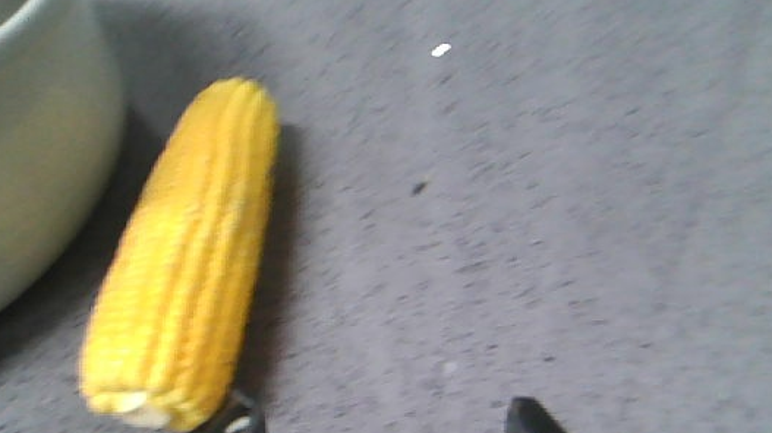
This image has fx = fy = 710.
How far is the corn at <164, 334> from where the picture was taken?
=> 22.9 cm
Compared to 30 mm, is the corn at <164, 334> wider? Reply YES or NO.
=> YES
